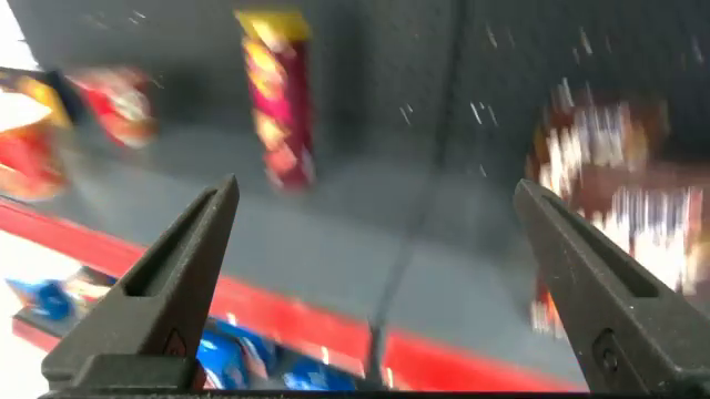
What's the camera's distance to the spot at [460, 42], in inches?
16.9

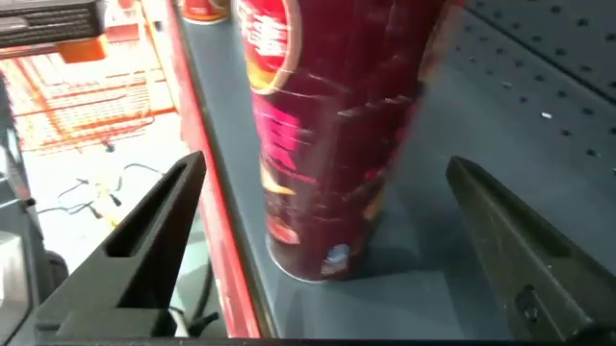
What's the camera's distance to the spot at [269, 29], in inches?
3.5

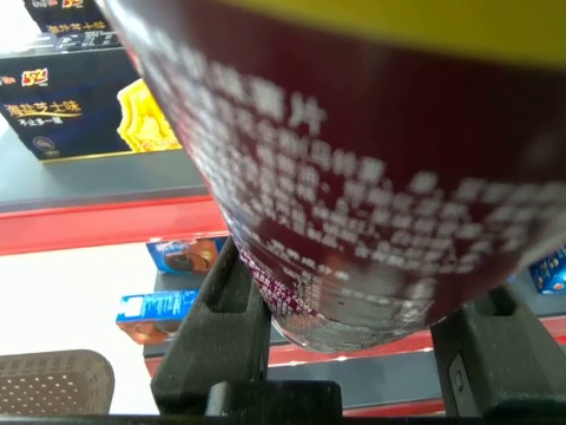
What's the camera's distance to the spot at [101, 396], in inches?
11.7

